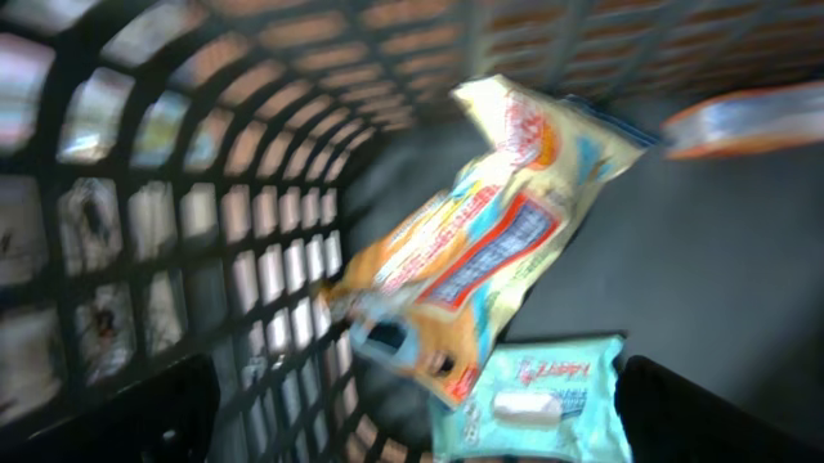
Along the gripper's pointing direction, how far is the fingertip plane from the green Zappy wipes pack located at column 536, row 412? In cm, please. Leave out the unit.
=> 11.1
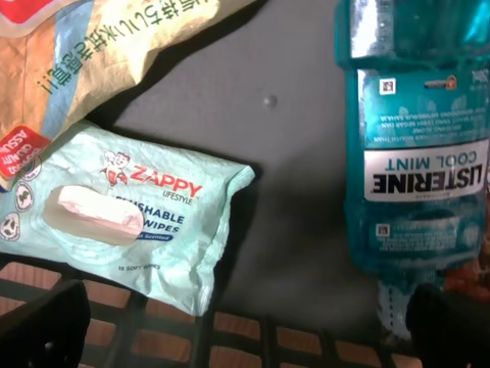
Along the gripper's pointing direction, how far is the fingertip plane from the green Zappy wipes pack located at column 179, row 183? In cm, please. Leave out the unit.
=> 6.4
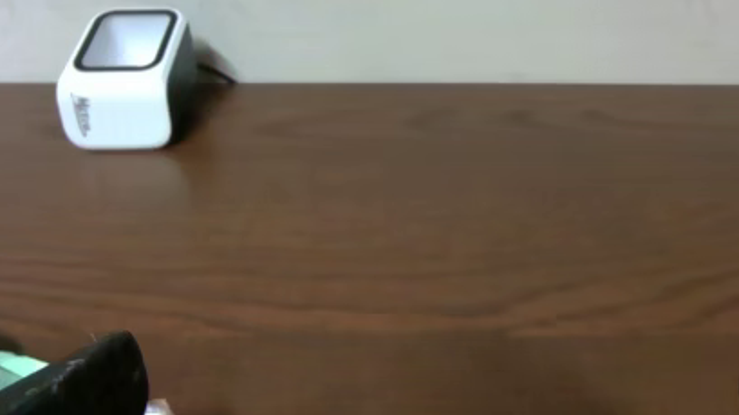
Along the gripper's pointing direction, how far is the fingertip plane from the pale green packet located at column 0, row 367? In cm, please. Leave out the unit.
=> 11.9
